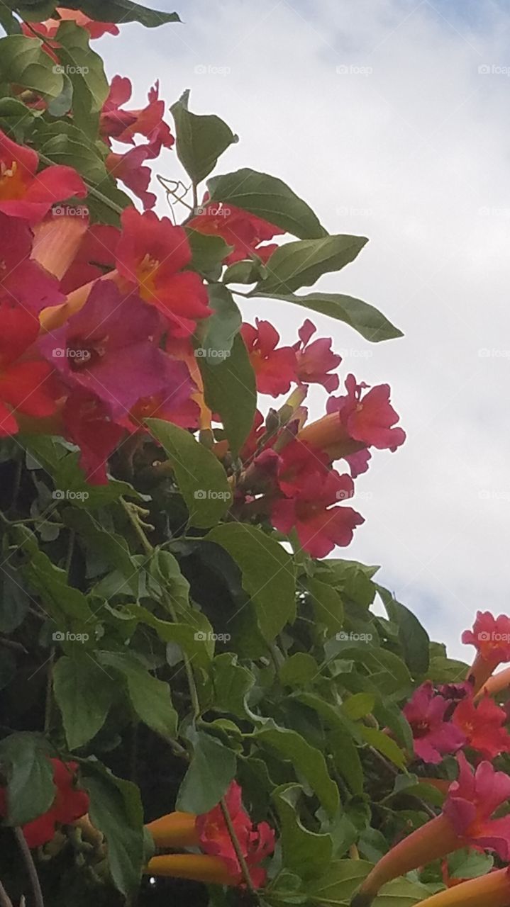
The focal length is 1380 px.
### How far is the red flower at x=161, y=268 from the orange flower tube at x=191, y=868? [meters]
0.337 m

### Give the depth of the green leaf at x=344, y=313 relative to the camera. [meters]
0.762 m

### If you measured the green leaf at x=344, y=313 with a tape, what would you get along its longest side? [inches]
3.4 in

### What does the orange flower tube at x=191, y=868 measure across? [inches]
0.6 in

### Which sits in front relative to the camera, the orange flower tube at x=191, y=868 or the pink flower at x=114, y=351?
the pink flower

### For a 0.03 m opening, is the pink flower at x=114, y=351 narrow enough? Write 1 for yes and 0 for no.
0

